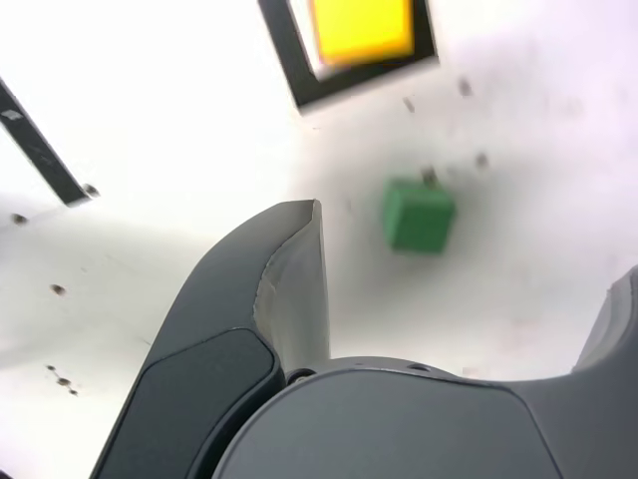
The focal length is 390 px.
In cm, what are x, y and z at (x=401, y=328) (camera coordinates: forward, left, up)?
(36.8, -8.1, -8.4)

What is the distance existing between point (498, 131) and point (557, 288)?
0.555 ft

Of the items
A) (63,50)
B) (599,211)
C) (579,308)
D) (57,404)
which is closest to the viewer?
(63,50)

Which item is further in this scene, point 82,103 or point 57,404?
point 57,404

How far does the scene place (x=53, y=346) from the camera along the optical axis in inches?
14.20

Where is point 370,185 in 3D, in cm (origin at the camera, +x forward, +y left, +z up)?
(29.4, -4.1, 4.1)

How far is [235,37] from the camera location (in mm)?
241

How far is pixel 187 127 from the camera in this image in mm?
267

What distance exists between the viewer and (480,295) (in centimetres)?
35.3

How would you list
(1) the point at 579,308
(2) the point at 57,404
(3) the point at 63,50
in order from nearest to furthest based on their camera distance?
(3) the point at 63,50
(1) the point at 579,308
(2) the point at 57,404

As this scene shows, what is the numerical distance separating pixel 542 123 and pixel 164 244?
299 millimetres

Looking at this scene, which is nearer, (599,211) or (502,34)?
(502,34)

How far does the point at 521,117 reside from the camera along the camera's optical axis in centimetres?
27.3

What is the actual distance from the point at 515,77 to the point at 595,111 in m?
0.068

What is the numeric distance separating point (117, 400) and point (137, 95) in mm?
314

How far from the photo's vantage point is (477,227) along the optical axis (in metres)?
0.316

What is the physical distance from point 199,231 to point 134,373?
18.1cm

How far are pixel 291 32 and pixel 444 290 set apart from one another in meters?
0.242

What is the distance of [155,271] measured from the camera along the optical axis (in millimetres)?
324

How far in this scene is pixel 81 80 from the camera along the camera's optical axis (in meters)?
0.249

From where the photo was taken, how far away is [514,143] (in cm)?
28.3

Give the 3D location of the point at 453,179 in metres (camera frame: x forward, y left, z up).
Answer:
(0.295, -0.104, 0.046)
